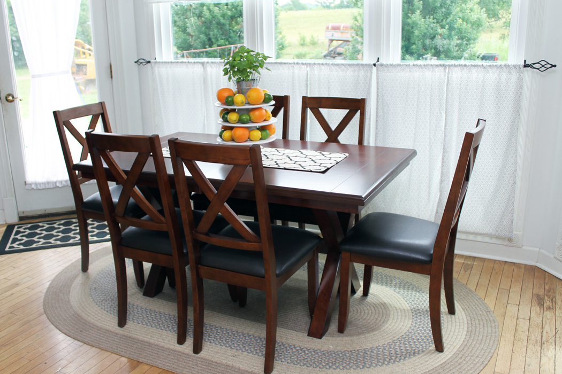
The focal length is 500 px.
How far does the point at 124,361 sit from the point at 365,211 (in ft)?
6.27

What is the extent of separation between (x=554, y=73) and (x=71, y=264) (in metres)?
3.06

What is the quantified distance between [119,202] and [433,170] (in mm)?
1921

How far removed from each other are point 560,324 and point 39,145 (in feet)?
11.9

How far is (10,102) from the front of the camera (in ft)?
12.2

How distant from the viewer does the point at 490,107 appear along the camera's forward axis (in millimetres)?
2929

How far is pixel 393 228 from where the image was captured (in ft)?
7.47

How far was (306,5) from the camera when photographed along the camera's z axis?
133 inches

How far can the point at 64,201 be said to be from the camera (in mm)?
4016

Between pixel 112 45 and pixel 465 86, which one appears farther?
pixel 112 45

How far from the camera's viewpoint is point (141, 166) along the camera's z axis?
2050mm

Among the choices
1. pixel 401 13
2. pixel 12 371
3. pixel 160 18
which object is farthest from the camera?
pixel 160 18

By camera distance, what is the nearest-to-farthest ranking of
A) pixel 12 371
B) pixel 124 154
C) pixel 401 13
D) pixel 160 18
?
pixel 12 371 → pixel 124 154 → pixel 401 13 → pixel 160 18

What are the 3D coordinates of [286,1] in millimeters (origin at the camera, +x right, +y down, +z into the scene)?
(38, -1262, 3430)

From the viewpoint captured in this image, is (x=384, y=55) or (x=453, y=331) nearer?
(x=453, y=331)

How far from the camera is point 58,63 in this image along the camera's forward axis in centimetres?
377

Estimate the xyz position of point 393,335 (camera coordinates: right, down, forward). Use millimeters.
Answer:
(515, 685, 2307)

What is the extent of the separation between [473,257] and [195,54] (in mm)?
2442

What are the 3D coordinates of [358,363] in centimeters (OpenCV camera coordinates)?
(32, 74, 210)

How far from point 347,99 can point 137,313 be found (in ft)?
5.48

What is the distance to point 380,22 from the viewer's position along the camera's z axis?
10.3 ft

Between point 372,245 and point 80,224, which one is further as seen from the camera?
point 80,224

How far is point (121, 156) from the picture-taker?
2.59 metres
